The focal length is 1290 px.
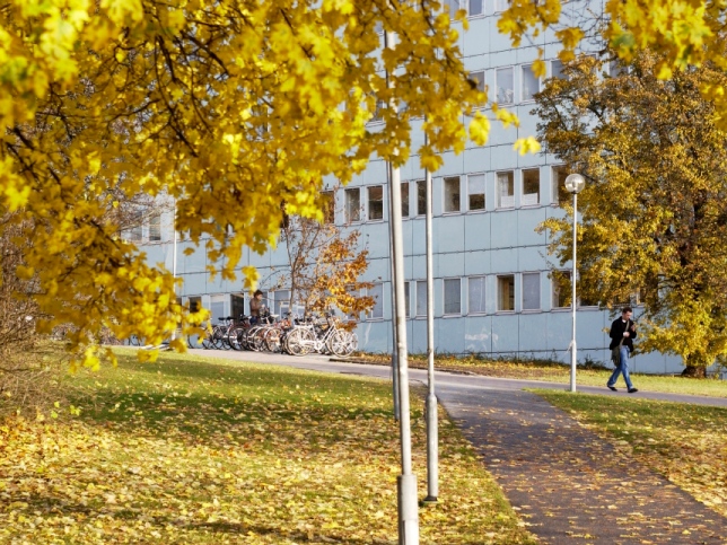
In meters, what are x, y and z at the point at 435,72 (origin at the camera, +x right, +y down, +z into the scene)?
(0.31, -0.87, 5.59)

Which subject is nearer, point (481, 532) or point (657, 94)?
point (481, 532)

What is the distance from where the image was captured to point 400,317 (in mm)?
9193

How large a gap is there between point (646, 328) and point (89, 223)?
32.1m

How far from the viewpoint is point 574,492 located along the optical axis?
11969mm

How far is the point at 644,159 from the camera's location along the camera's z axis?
120 feet

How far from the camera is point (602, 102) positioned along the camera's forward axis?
3779cm

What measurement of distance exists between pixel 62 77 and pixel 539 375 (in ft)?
97.8

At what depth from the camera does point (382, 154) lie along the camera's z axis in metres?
5.62

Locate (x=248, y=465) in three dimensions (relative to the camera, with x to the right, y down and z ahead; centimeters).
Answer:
(-121, 203, 1356)

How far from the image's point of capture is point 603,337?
147ft

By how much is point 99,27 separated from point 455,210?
145 ft

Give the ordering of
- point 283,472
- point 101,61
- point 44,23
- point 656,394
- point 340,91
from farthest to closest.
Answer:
point 656,394 > point 283,472 > point 101,61 > point 340,91 > point 44,23

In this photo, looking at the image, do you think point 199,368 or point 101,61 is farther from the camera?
point 199,368

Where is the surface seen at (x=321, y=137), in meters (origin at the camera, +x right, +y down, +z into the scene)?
(-0.18, -0.58, 5.52)

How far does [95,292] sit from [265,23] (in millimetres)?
1484

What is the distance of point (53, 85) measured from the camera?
677 centimetres

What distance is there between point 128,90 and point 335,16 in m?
2.33

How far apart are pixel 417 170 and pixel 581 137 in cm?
1180

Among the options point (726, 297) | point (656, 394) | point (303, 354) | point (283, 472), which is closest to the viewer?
point (283, 472)

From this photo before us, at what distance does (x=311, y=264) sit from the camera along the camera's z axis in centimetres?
4578

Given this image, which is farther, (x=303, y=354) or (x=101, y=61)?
(x=303, y=354)

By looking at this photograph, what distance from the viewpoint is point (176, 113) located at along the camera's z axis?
7.15 m
